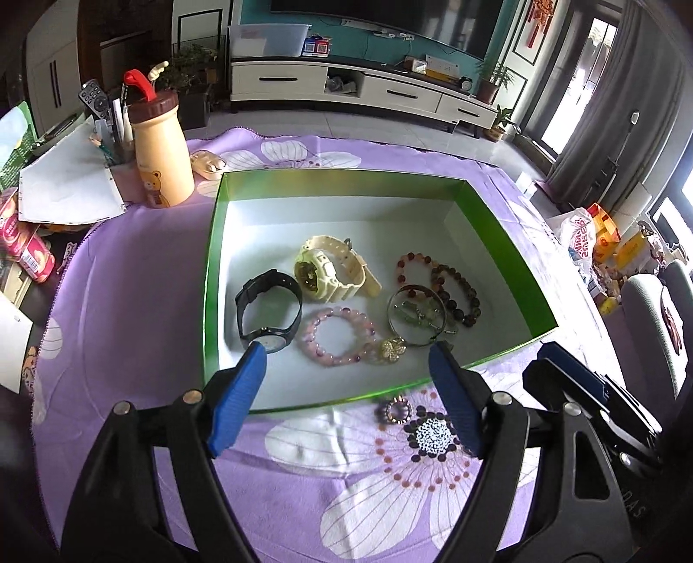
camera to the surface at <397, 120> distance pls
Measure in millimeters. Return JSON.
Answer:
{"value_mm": 1713}
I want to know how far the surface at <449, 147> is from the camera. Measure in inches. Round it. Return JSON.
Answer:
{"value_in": 64}
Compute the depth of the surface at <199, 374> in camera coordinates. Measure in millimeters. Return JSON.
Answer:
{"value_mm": 178}
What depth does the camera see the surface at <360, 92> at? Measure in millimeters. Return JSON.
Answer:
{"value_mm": 1461}
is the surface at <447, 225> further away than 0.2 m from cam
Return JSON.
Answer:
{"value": true}
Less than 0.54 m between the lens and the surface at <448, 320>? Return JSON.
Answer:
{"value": true}
